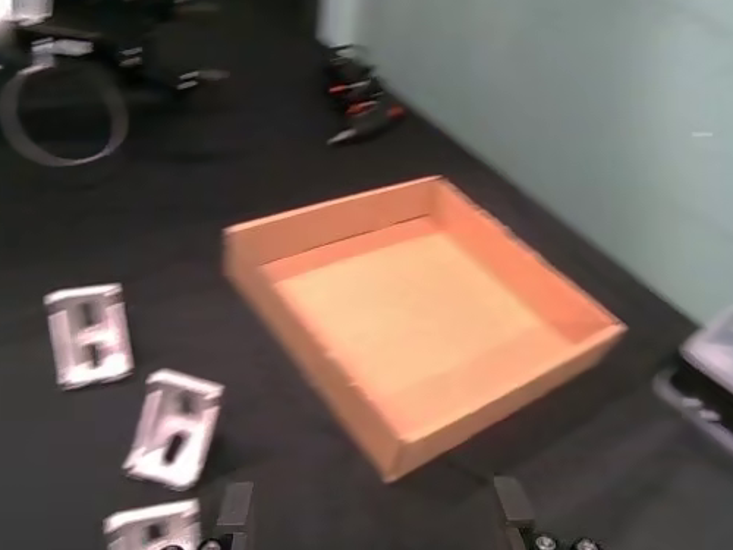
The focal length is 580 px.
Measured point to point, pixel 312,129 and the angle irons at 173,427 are 15 inches apart.
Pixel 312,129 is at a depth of 24 inches.
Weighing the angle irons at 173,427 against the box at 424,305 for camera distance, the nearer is the angle irons.
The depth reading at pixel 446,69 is 40 inches.
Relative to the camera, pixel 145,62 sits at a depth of 17 inches.
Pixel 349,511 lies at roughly 12 inches from the camera.
